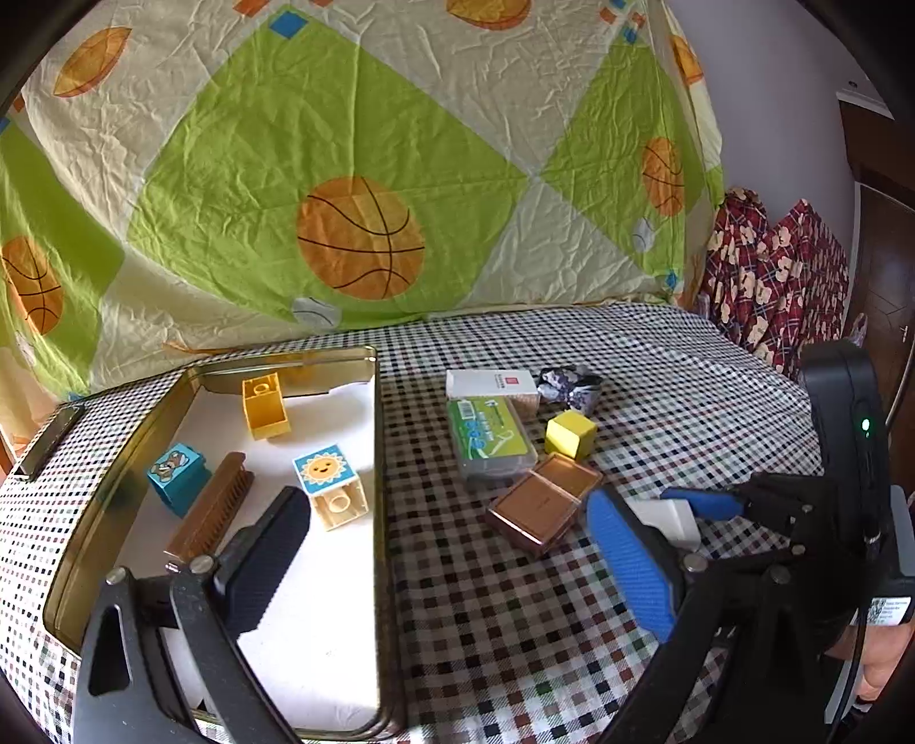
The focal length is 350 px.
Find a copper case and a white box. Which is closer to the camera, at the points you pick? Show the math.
Copper case: at (544, 504), depth ≈ 19.2 cm
White box: at (492, 385), depth ≈ 29.5 cm
Comparison: 19.2 < 29.5
Answer: copper case
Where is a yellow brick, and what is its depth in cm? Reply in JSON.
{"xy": [265, 402], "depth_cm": 24.2}
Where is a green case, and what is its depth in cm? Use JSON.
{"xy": [492, 438], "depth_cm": 23.3}
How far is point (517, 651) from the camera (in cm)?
13.0
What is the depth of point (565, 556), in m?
0.18
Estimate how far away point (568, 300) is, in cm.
53.2
